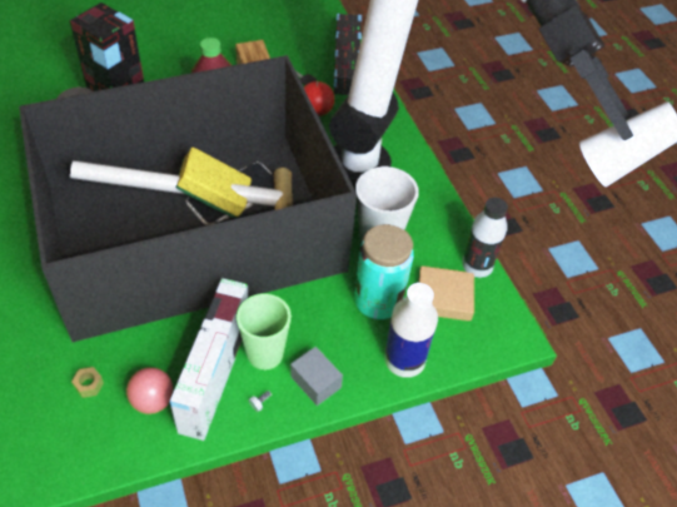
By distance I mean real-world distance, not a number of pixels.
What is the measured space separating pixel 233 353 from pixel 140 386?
13.2cm

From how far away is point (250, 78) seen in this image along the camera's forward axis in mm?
1177

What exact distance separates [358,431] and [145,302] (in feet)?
3.153

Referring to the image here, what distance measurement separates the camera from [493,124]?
255.2 cm

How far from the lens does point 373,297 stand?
1048mm

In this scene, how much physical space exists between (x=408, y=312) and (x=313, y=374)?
0.152 metres

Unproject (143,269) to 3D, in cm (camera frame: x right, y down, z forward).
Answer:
(-24.8, 2.1, 97.4)

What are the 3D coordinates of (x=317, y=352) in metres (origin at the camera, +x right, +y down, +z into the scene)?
(-0.028, 0.129, 1.016)

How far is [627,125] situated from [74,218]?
2.598ft

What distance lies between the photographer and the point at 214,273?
1.032 m

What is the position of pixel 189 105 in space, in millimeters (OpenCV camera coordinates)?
(-229, -227, 1177)

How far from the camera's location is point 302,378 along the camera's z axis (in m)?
0.997

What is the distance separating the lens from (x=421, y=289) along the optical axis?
940mm

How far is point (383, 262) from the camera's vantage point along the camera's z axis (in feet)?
3.242

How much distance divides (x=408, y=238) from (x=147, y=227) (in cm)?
41.3

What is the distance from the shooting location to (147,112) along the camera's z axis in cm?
115.7

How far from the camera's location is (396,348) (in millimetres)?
998
